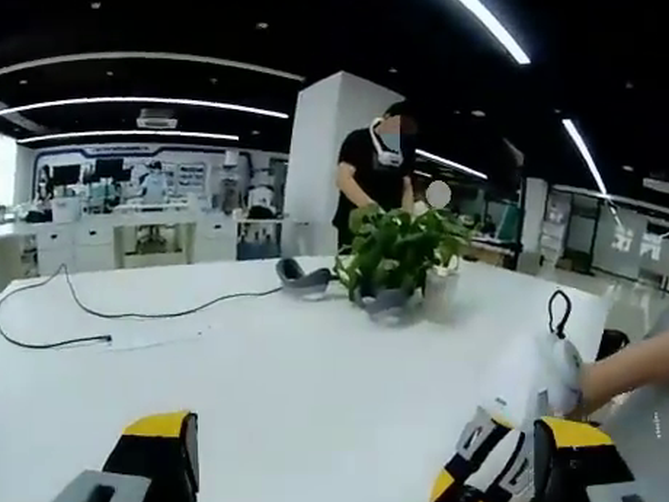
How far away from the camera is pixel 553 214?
4977 mm

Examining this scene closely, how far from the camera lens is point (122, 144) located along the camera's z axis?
4049mm

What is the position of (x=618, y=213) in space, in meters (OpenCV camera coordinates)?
(5.224, -0.819, 3.855)

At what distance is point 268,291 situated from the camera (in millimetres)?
856

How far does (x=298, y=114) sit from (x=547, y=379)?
13.058ft

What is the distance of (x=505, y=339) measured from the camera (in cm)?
63.2

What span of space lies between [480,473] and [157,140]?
18.882ft

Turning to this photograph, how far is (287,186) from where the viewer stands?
12.627ft

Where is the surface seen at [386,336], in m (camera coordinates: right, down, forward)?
(0.108, 0.183, 0.630)

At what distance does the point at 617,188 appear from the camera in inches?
151.22

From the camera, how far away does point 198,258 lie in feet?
8.595

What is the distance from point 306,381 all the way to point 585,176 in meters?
6.053

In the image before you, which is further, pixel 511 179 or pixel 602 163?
pixel 602 163

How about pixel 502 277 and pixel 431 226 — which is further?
pixel 502 277

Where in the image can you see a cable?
[95, 313]

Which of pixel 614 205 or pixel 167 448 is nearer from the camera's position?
pixel 167 448

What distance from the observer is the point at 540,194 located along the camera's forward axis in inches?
204.21

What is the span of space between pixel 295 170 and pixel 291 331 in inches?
128.61

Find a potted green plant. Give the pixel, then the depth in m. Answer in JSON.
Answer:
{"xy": [399, 249], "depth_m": 0.760}
